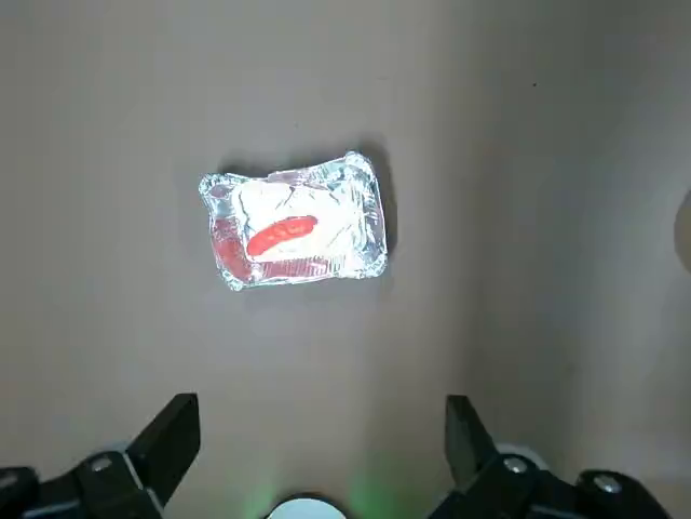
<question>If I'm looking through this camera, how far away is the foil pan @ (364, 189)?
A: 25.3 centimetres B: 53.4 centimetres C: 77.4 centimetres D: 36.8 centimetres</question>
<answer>B</answer>
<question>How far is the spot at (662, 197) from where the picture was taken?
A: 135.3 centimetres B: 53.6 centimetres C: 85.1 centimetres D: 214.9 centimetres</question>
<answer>B</answer>
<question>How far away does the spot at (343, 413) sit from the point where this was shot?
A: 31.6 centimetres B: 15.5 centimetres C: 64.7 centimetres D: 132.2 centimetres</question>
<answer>C</answer>
